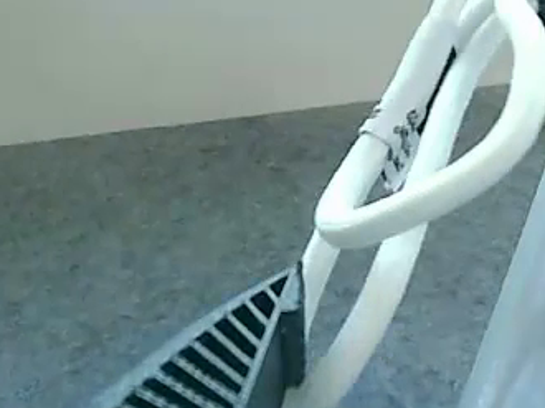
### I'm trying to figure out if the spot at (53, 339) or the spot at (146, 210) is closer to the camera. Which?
Closer: the spot at (53, 339)

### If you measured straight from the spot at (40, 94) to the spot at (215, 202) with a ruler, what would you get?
Looks like 7.0 inches.

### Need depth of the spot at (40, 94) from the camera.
Close to 22.6 inches.

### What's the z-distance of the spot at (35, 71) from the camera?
I'd say 22.1 inches.

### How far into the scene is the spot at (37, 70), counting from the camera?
I'd estimate 22.1 inches.

